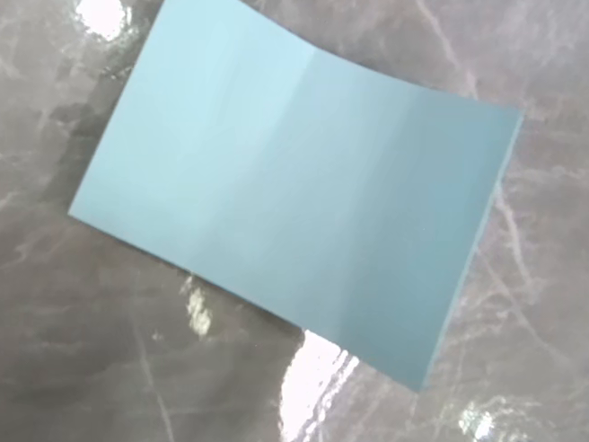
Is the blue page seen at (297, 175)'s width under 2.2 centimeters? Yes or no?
no

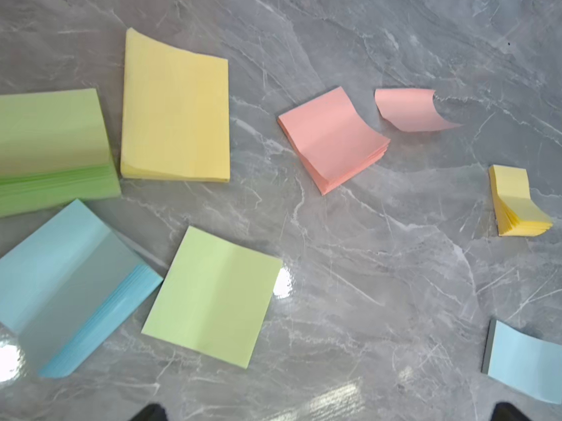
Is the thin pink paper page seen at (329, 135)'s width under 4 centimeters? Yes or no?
no

